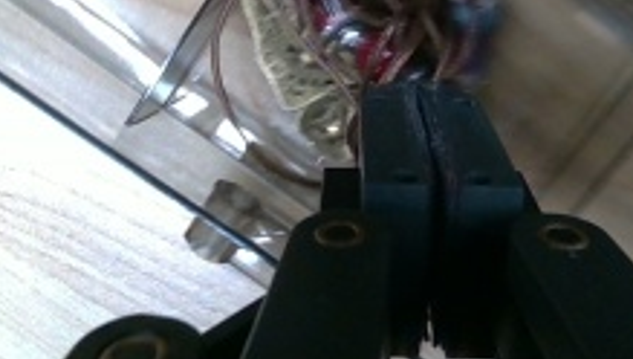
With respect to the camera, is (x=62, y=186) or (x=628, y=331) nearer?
(x=628, y=331)

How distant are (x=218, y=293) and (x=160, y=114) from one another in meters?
0.040

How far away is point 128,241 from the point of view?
0.451 ft

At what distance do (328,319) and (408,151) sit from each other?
1.18 inches

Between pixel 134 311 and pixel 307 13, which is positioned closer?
pixel 307 13

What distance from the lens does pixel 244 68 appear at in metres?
0.126

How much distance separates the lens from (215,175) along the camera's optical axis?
13.2 cm

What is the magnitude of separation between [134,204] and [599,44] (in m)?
0.100

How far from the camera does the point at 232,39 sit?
0.409ft

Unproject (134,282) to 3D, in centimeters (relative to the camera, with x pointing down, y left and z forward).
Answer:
(2.1, 3.8, 14.0)

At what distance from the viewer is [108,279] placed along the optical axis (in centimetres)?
14.0

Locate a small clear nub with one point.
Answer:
[218,238]

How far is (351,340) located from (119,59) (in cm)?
9.0

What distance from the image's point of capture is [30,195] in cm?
13.6

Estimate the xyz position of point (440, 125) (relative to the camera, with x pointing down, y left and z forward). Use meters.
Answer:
(-0.008, -0.018, 0.088)

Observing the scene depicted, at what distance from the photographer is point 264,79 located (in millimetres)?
126

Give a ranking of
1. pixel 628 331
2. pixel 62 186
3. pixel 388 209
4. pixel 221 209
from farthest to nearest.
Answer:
pixel 62 186 → pixel 221 209 → pixel 388 209 → pixel 628 331

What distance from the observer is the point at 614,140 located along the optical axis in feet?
0.405
